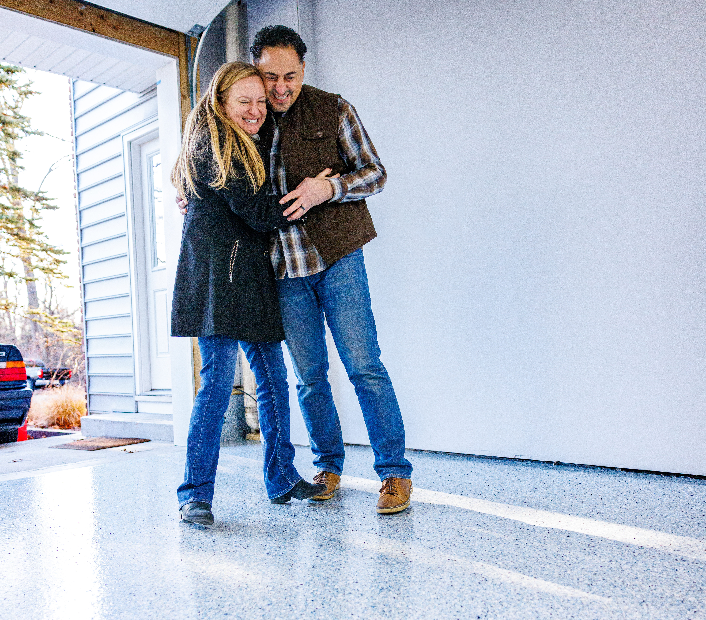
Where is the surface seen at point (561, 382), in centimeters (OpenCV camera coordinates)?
(78, 27, 209)

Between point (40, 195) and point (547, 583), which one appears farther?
point (40, 195)

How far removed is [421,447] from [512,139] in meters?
1.35

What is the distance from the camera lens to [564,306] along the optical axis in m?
2.08

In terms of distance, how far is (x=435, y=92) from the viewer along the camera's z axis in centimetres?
238

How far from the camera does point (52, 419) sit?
229 inches

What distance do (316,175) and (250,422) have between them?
1774mm

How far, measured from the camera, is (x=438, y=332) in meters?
2.40

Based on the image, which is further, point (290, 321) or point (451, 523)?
point (290, 321)

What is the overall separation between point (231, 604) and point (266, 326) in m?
0.81

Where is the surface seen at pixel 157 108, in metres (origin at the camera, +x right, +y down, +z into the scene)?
(-1.36, -1.41, 3.86)

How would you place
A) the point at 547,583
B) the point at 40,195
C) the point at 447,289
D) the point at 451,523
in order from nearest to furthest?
the point at 547,583 < the point at 451,523 < the point at 447,289 < the point at 40,195

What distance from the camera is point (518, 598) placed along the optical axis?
1.07m

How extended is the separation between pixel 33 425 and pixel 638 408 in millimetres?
6077

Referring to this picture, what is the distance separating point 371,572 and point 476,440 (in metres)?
1.16

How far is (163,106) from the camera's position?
3.20 metres

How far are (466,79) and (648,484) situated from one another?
167 cm

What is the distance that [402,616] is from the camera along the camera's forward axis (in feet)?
3.37

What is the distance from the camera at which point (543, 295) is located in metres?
2.12

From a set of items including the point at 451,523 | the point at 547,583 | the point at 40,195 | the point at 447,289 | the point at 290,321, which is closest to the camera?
the point at 547,583

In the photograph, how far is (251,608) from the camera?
1.09m

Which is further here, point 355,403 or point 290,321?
point 355,403

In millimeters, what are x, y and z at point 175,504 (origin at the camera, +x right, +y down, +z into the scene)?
(-607, 667, 1899)
